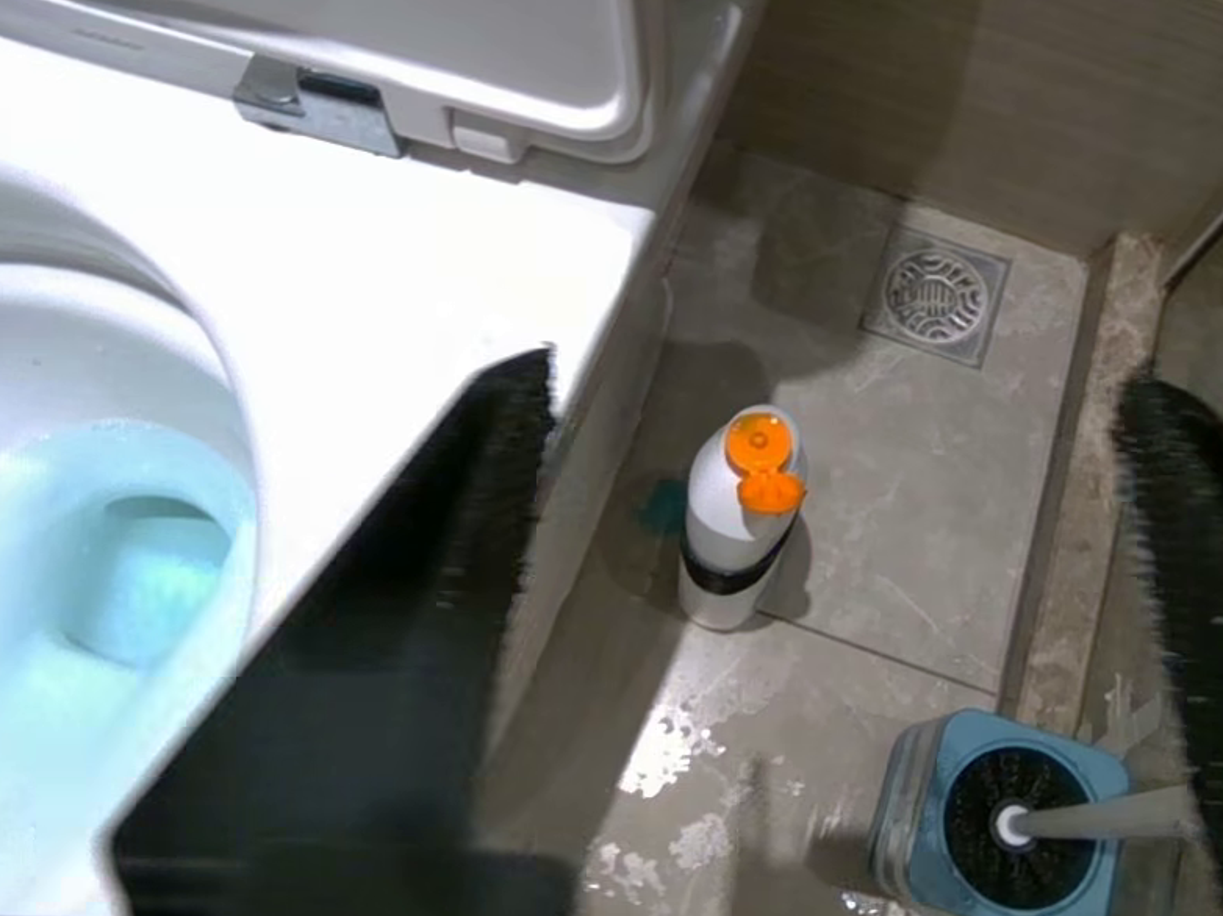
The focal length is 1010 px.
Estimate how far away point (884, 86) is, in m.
0.725
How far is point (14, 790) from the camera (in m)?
0.428
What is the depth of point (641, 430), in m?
0.756
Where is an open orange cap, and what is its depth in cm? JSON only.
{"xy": [760, 443], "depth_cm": 47.4}
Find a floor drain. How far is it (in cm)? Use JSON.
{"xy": [937, 296], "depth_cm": 81.5}
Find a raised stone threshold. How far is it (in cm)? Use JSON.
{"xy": [1065, 535], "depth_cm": 70.2}
